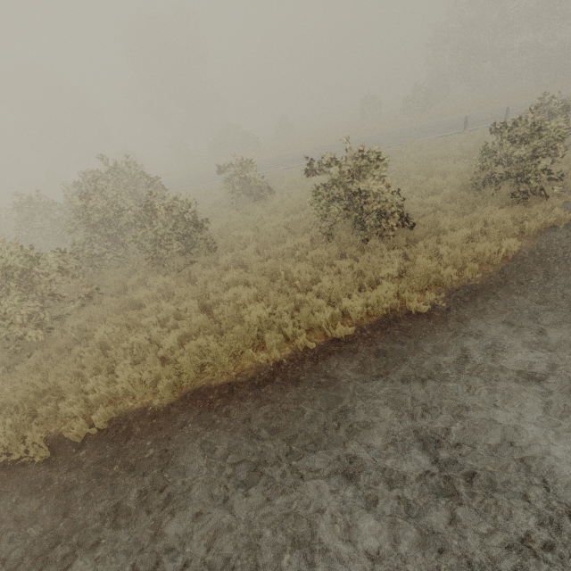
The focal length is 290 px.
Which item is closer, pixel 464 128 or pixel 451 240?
pixel 451 240

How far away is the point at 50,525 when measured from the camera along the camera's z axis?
160 inches

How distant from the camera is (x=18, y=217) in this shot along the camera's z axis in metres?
14.9

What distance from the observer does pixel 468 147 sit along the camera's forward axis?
15.2 m

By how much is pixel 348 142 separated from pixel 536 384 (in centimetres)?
668

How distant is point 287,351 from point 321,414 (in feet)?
4.88

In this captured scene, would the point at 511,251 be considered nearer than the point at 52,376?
No

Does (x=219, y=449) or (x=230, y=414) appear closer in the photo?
(x=219, y=449)

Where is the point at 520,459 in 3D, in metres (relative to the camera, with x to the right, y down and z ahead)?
(3.00, 2.23, 3.65)

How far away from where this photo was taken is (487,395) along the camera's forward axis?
4.39m

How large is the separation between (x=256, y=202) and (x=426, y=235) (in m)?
8.81

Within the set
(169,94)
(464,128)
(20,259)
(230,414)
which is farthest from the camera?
(169,94)

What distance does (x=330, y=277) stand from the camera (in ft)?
23.7

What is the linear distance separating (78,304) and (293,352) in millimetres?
6897

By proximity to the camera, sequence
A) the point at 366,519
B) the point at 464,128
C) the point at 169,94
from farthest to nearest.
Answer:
the point at 169,94
the point at 464,128
the point at 366,519

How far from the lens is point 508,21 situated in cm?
2688

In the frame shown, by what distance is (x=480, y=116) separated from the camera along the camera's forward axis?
72.0 ft

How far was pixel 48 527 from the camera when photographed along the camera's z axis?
4047mm

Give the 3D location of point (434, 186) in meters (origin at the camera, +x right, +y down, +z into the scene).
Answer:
(6.13, -4.10, 11.77)

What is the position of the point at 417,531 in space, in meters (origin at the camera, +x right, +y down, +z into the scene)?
(1.52, 2.82, 3.28)
